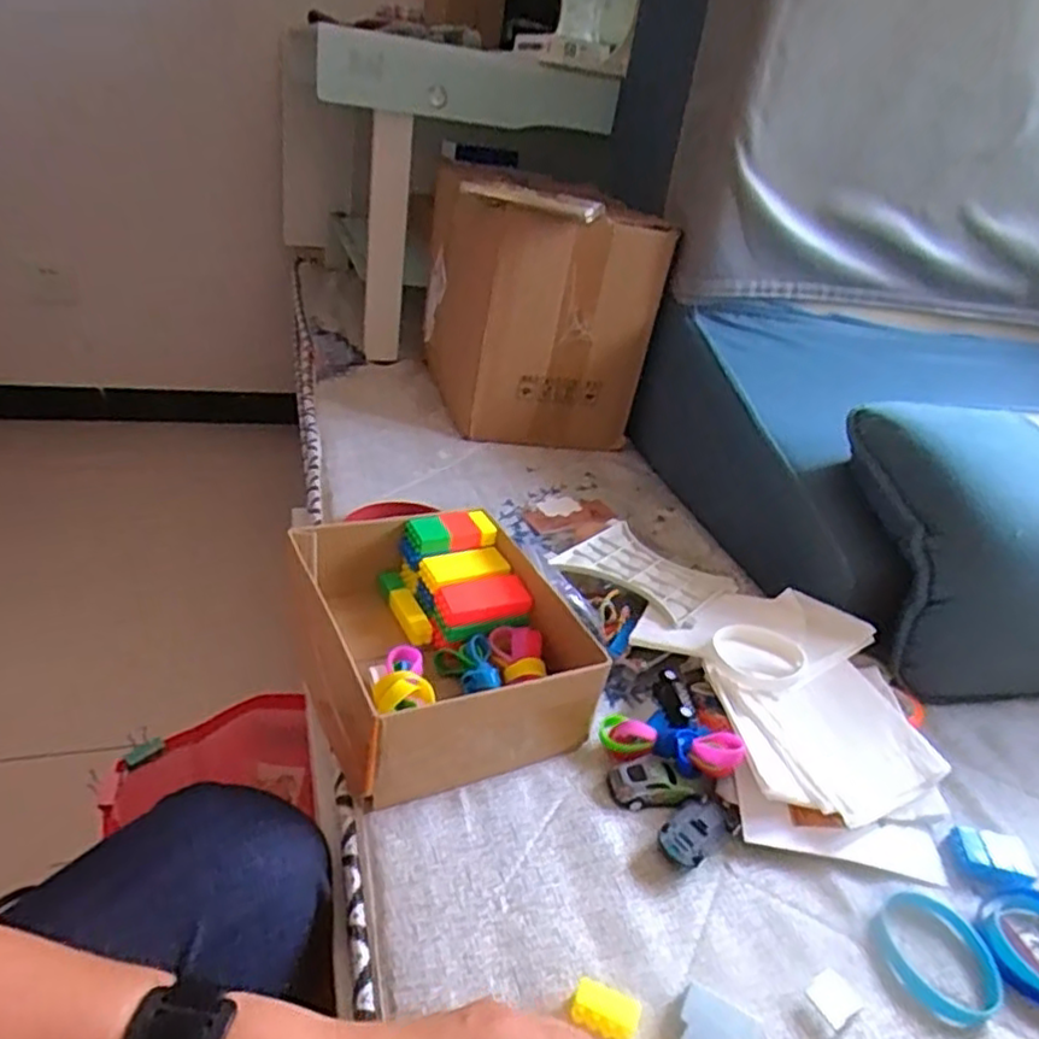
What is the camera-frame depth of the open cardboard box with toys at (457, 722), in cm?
57.9
